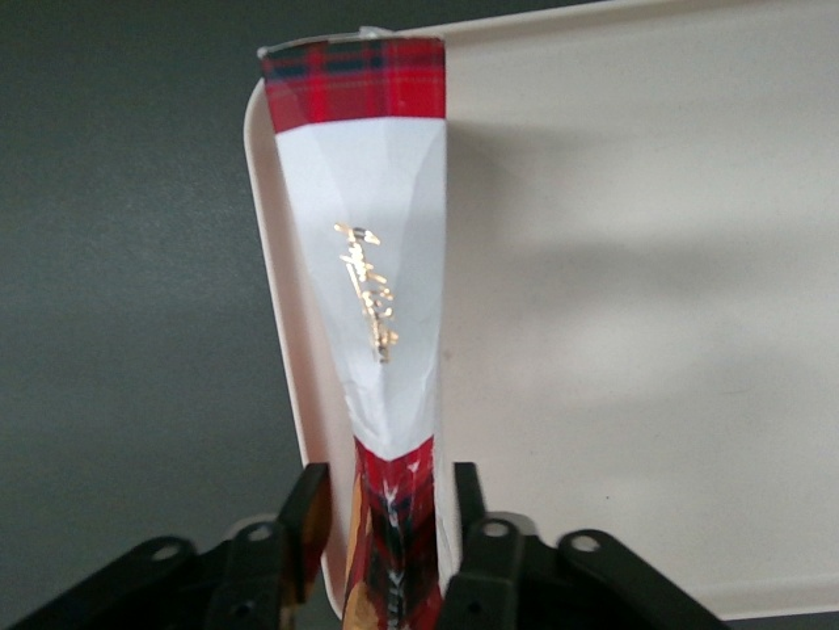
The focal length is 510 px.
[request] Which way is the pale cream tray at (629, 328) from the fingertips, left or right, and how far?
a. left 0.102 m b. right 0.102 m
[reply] b
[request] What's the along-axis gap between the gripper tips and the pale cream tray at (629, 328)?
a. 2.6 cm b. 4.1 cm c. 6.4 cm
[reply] c
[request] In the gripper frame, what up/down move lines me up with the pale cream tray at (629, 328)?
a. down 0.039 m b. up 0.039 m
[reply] b
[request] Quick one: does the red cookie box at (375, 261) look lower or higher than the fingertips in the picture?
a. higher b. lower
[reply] a
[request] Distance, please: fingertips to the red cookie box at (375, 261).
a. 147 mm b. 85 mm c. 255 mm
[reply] b
